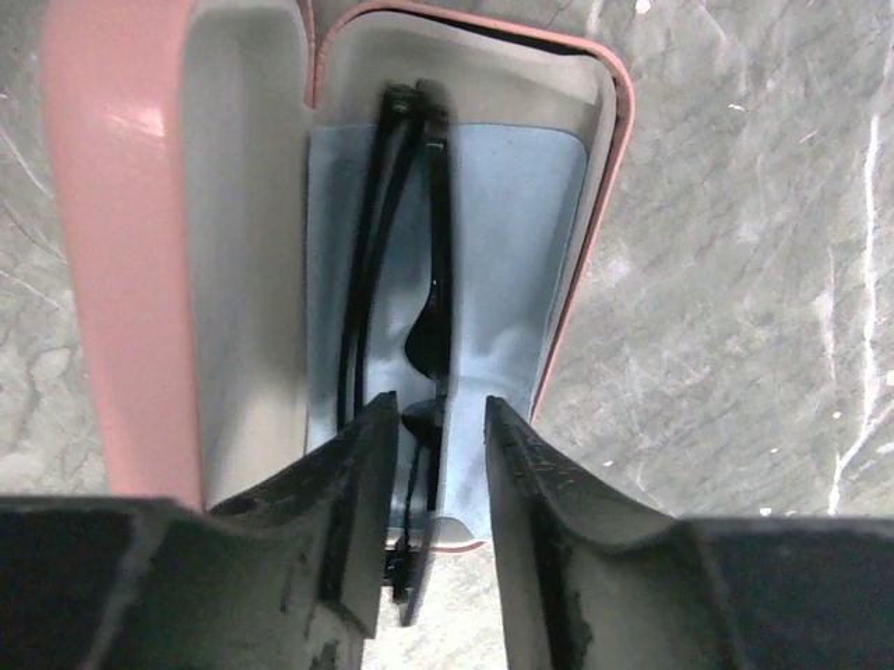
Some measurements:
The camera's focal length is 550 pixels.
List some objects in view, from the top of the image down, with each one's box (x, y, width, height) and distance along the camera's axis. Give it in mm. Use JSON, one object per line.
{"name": "black eyeglasses", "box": [337, 80, 117, 545], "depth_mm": 128}
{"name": "light blue cloth", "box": [306, 124, 281, 415], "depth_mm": 140}

